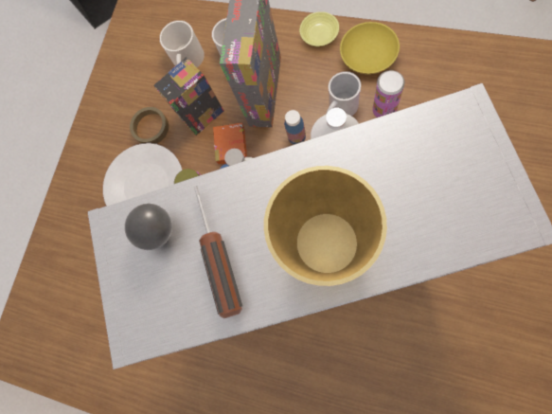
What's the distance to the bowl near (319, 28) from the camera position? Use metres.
1.082 metres

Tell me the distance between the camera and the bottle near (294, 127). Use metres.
0.941 metres

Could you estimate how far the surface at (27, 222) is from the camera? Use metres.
1.810 metres

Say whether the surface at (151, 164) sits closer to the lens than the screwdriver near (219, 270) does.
no

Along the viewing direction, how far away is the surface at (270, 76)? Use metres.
0.963 metres

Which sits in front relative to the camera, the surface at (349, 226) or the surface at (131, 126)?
the surface at (349, 226)

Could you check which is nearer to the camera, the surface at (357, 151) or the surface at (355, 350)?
the surface at (357, 151)

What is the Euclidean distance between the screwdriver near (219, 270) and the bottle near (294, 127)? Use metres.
0.606 metres

